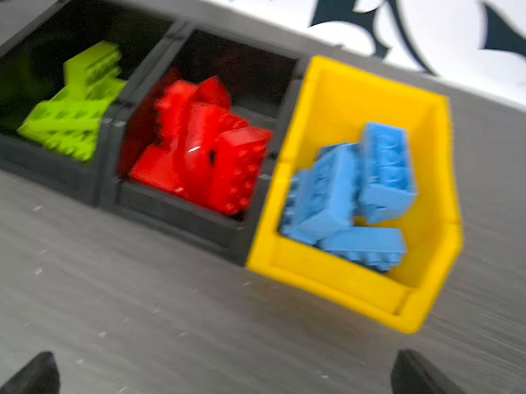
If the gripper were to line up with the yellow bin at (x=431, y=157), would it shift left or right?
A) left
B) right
B)

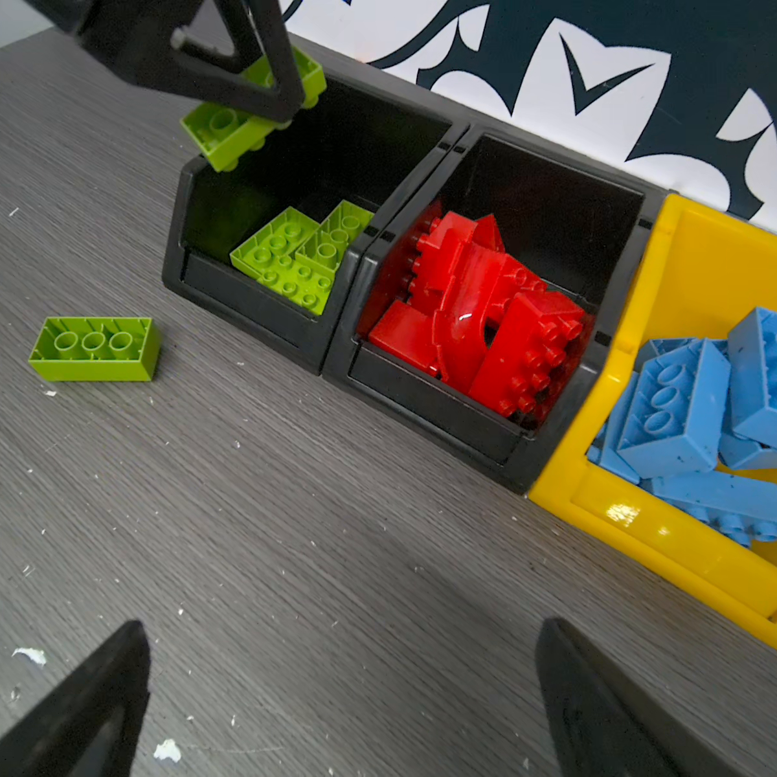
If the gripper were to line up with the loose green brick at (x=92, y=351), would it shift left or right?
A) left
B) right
A)

